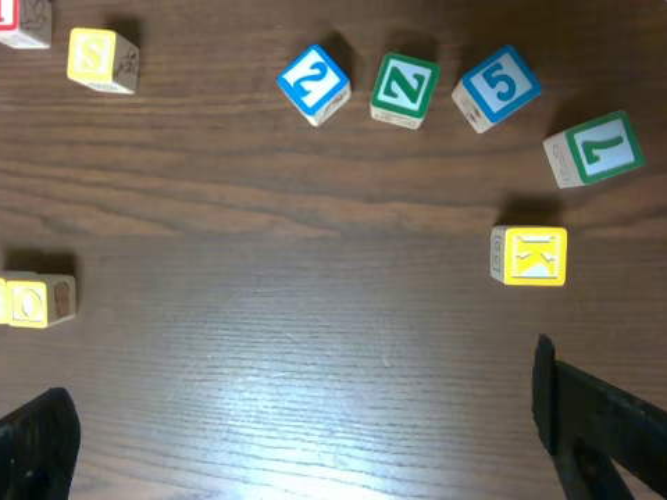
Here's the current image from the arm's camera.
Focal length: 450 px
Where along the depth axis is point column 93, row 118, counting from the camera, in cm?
The camera is 28.9 cm from point column 93, row 118.
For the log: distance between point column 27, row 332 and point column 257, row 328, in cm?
Best guess: 17.3 cm.
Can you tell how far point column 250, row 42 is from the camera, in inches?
Approximately 10.9 in.
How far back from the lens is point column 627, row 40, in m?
0.262 m.
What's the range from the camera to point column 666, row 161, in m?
I'd say 0.265 m.
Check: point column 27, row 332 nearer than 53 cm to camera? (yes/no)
yes
